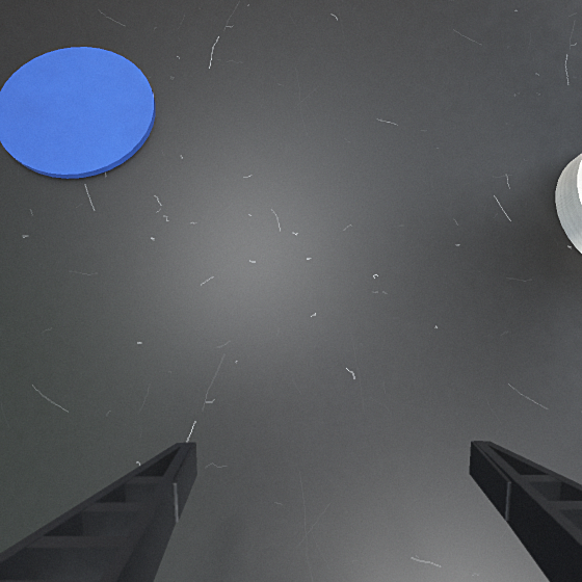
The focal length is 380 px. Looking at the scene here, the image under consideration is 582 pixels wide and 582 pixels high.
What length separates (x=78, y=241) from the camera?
20.6cm

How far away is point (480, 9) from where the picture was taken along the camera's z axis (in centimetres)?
27.1

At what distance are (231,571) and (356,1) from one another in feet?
1.139

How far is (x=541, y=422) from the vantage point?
19.5 centimetres

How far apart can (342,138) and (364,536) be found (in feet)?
0.704

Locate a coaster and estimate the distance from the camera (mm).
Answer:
[76, 112], 224 mm

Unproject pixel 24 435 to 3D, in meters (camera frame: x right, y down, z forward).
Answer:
(-0.125, 0.068, 0.179)

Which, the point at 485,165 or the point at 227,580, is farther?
the point at 485,165

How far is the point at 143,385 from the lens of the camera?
18.8cm

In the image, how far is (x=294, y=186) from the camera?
22.3 centimetres

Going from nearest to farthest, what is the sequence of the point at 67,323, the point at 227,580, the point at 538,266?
the point at 227,580
the point at 67,323
the point at 538,266

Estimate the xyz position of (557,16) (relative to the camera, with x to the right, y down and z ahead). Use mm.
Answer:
(191, -197, 274)

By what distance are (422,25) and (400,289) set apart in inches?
7.59

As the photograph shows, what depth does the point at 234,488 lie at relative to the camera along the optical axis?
0.178 meters

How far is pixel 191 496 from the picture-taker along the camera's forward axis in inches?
6.93

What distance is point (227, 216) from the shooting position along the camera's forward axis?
0.216 metres

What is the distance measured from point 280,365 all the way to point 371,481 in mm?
70

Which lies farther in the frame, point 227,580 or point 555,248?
point 555,248
